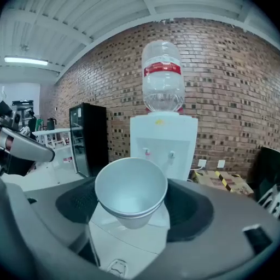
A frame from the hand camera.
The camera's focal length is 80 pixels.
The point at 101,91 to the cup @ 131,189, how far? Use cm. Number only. 139.7
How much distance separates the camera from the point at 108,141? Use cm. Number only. 121.6
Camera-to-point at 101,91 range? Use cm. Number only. 107.3
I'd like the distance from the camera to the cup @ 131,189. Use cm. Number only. 9.8
